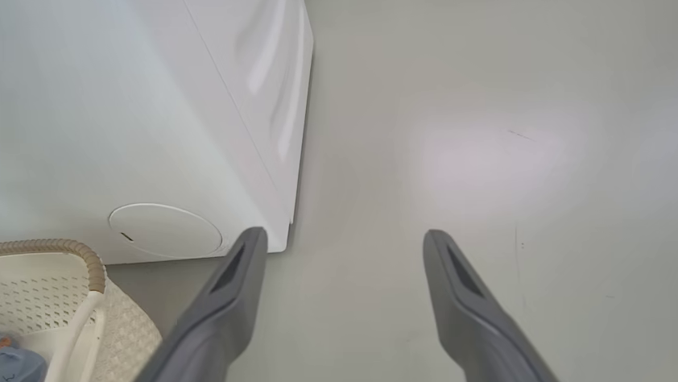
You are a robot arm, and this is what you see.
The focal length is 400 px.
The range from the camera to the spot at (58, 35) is 200 millimetres.
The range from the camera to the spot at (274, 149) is 380 millimetres.
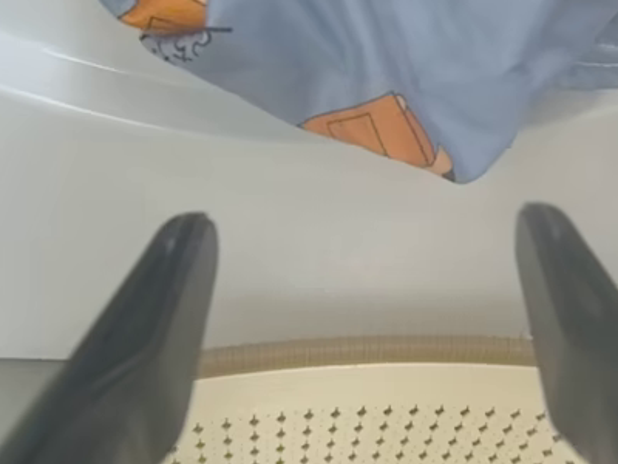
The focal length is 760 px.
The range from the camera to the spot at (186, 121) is 256 millimetres.
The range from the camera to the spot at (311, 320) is 370 millimetres.
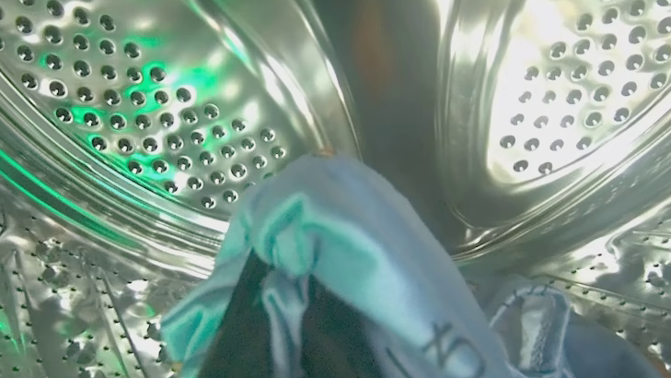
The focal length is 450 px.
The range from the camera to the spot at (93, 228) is 239 millimetres.
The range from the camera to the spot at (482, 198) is 258 millimetres.
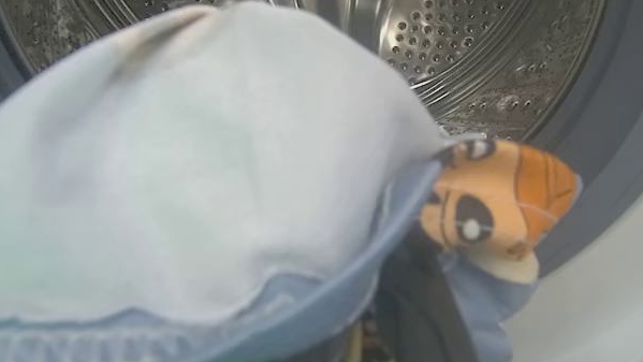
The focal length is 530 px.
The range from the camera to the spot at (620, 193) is 213 millimetres.
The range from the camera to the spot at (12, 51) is 244 millimetres.
